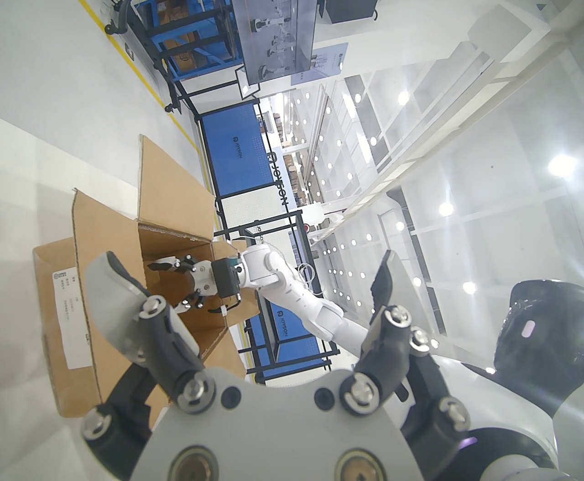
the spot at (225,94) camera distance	3.25 m
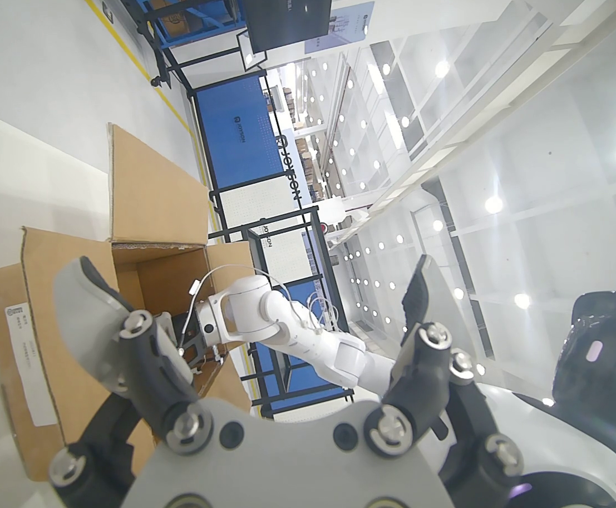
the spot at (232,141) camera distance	3.35 m
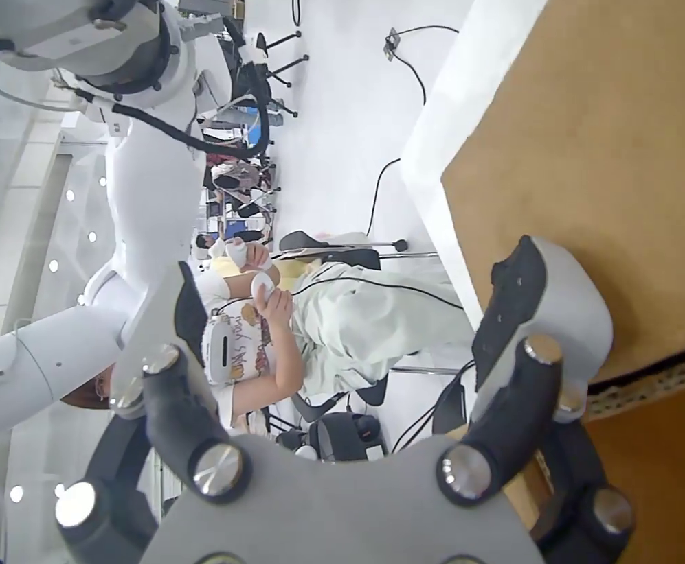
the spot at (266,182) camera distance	3.71 m
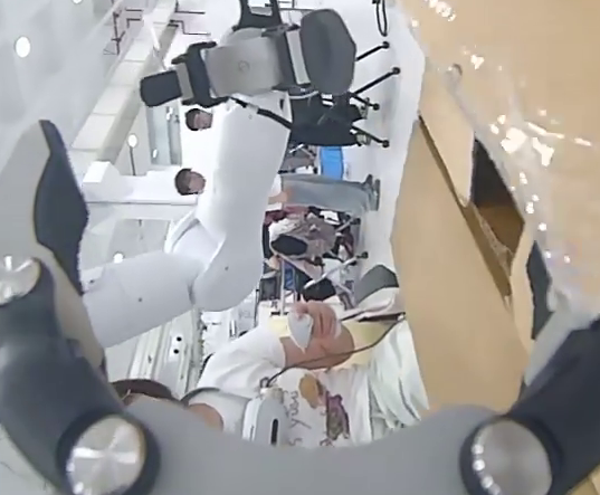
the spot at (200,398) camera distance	1.16 m
